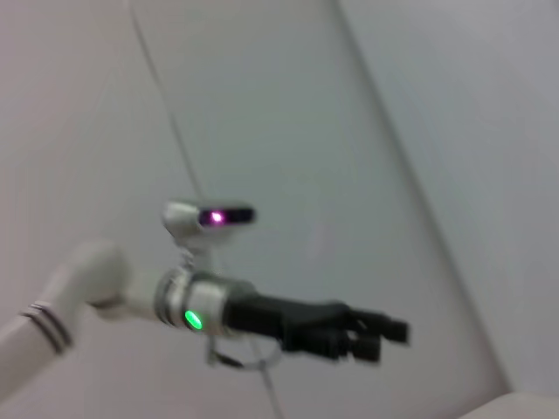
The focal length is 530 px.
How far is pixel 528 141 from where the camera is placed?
2.134 feet

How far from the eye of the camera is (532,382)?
2.574 feet

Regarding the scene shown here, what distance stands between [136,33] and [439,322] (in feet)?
2.27

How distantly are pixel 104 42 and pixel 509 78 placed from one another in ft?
2.04

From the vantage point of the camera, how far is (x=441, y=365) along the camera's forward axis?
0.86 metres

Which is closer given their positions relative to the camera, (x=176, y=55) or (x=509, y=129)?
(x=509, y=129)

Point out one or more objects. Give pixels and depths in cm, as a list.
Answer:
- grey wall [420, 131]: 83.8 cm

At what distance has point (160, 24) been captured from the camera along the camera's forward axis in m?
0.89

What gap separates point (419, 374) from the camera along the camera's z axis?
2.794ft

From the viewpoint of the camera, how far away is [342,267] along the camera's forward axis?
2.834 feet

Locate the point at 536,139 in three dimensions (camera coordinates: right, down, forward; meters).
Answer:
(0.301, -0.086, 0.640)

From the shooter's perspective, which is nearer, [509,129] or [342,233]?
[509,129]

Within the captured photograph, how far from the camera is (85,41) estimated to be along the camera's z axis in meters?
0.87

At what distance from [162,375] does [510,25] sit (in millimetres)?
657

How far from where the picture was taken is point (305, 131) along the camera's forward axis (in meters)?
0.90

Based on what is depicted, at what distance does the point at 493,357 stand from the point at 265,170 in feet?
1.56

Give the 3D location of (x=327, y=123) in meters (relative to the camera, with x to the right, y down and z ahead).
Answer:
(0.073, -0.151, 0.909)
